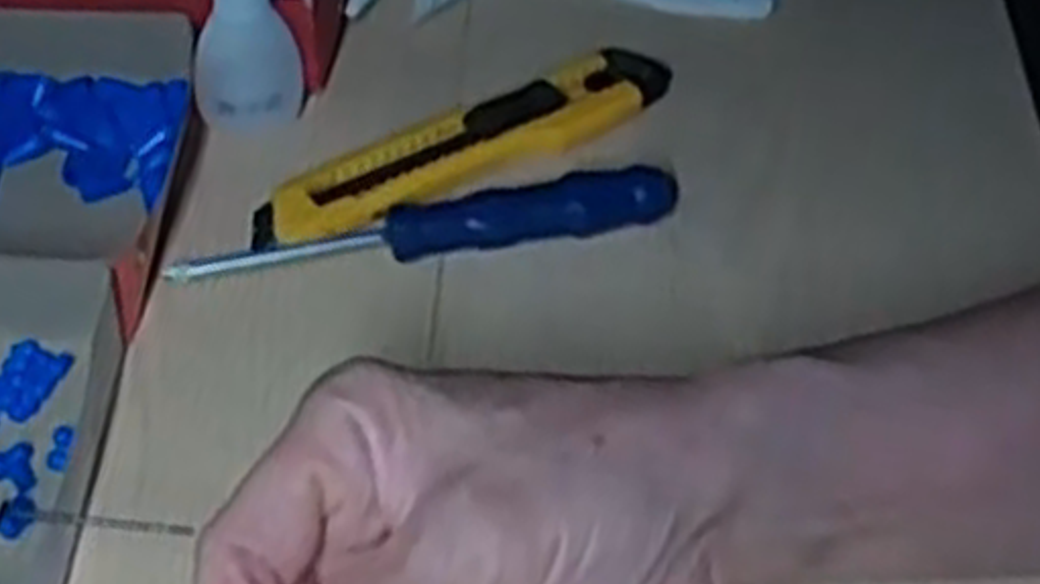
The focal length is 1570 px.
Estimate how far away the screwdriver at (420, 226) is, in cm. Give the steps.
Opposite edges: (169, 265), (679, 194)
True size across the line of sight ≈ 16.0 cm
Apparent size = √((679 - 169)² + (265 - 194)²) = 515 px
Distance from the camera = focal length · true size / apparent size = 1570 · 16.0 / 515 = 48.8 cm
